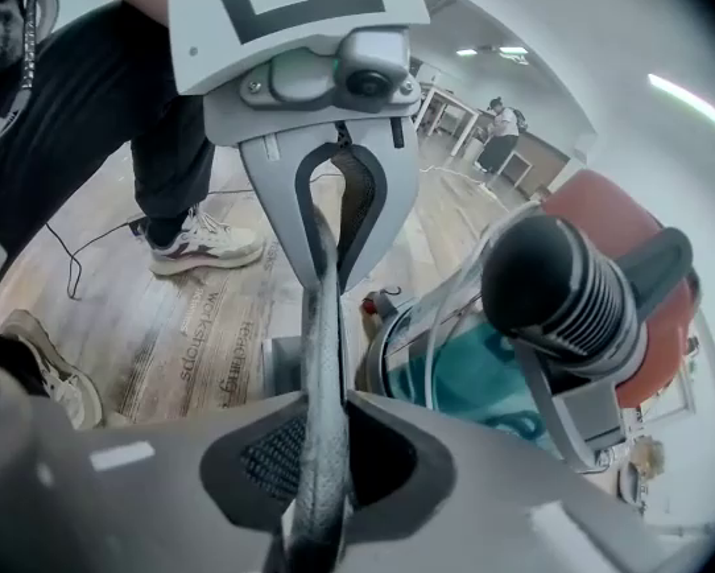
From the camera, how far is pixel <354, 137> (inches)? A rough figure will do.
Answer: ~4 in.
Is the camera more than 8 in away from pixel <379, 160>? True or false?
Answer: False.
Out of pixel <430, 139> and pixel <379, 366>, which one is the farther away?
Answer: Pixel <430, 139>.
